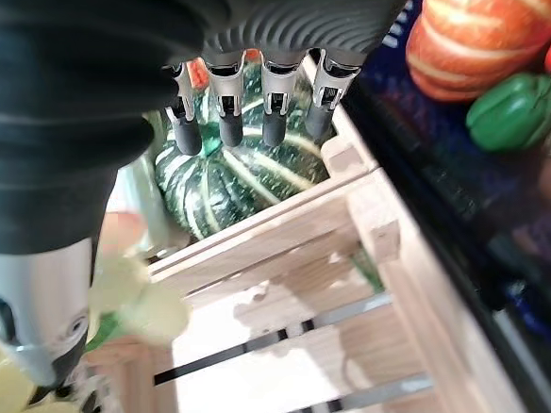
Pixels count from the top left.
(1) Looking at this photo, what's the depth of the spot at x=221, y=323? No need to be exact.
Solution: The camera is 342 mm from the spot at x=221, y=323.
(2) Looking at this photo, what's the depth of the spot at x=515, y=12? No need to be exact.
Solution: The camera is 275 mm from the spot at x=515, y=12.
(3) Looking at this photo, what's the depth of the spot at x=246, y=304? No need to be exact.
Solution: The camera is 341 mm from the spot at x=246, y=304.
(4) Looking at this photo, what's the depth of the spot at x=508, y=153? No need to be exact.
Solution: The camera is 332 mm from the spot at x=508, y=153.
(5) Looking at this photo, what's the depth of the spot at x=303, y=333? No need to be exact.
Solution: The camera is 316 mm from the spot at x=303, y=333.
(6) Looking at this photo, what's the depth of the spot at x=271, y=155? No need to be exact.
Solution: The camera is 261 mm from the spot at x=271, y=155.
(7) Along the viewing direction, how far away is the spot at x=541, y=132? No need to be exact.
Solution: It's 313 mm away.
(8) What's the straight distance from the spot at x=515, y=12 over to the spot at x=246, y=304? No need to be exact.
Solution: Best guess: 377 mm.
